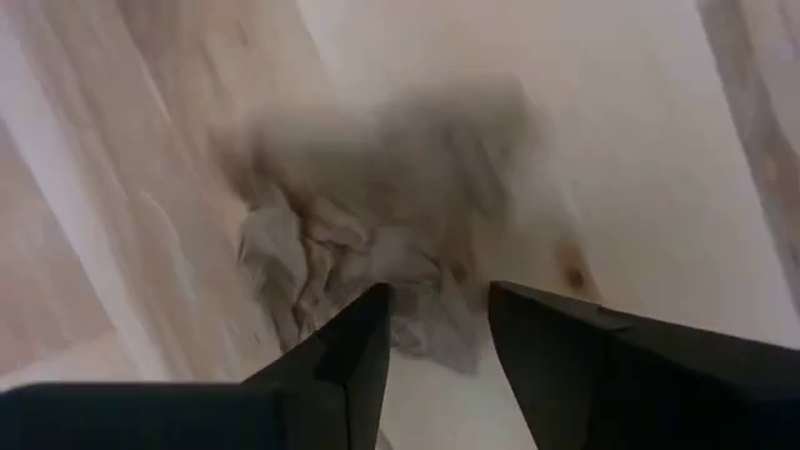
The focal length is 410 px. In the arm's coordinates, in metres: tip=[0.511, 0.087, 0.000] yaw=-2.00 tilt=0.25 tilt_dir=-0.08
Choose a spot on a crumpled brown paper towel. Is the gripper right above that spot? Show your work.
Crumpled brown paper towel: at (363, 261)
Where the gripper would land: (441, 296)
Error right in the image ≈ -0.020 m
Error up in the image ≈ 0.010 m
Image right, in the arm's axes = (cos(yaw), sin(yaw)) = (cos(-2.00), sin(-2.00)) = (-0.416, -0.909)
Image up, in the arm's axes = (-sin(yaw), cos(yaw)) = (0.909, -0.416)
Move = error right × image right + error up × image up = -0.020 × (-0.416, -0.909) + 0.010 × (0.909, -0.416) = (0.017, 0.014) m
New position = tip + move = (0.511, 0.087) + (0.017, 0.014) = (0.528, 0.101) m
Distance to move = √(0.017² + 0.014²) = 0.022 m
Lined up (within 0.02 m)? 0.022 ≥ 0.02, so no
